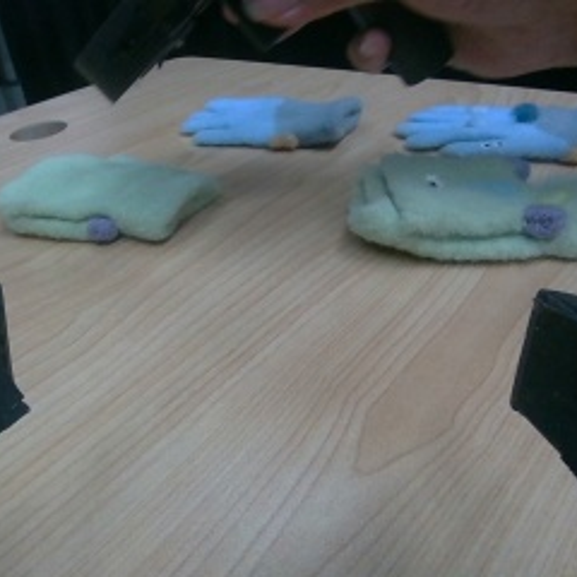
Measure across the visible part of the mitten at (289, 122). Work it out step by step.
Physical size ~ 12.8 cm
Endpoints: (186, 122), (357, 122)
Apparent size = 357 - 186 = 171 px
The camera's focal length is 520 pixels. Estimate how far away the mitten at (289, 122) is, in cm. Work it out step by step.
Depth = focal length * physical size / apparent size = 520 * 12.8 / 171 = 38.9 cm
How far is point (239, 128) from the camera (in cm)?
37.1
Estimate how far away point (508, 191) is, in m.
0.23
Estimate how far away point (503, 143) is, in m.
0.30
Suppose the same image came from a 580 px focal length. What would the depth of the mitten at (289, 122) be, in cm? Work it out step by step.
Depth = focal length * physical size / apparent size = 580 * 12.8 / 171 = 43.4 cm
